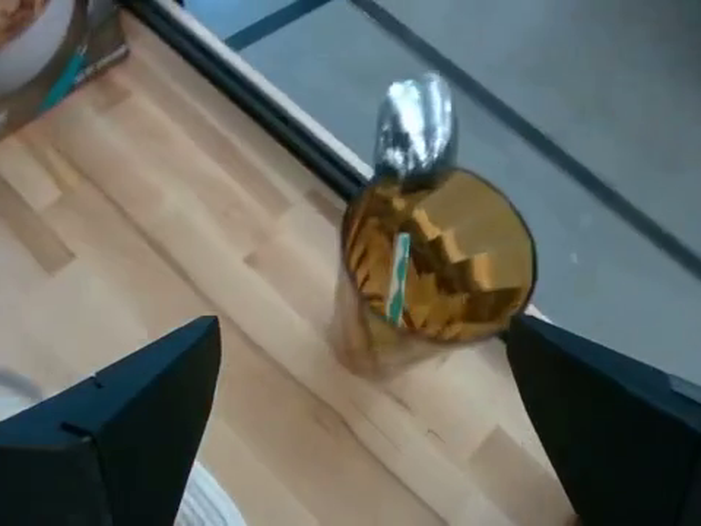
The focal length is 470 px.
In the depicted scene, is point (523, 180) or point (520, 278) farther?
point (523, 180)

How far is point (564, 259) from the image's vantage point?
4.642ft

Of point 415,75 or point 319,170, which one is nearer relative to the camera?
point 319,170

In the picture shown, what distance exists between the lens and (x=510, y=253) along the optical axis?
0.221 m

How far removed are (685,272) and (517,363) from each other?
5.468ft

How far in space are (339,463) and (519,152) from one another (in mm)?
1445

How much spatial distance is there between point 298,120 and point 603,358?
0.367 meters

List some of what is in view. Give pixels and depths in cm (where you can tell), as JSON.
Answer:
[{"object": "amber cup", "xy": [437, 271]}, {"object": "metal spoon", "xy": [415, 117], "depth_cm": 21.9}]

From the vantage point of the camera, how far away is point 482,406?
0.348m

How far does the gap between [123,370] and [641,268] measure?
5.376 feet

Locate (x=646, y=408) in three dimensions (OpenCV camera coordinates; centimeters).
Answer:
(4.3, 2.1, 7.0)

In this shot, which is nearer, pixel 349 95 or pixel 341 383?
pixel 341 383

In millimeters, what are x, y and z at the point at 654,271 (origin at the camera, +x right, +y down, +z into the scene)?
(911, 24, 1445)

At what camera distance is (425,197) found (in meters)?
0.232

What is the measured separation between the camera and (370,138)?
1.495m

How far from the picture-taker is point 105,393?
68mm

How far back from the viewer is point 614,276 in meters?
1.414

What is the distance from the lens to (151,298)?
344 mm
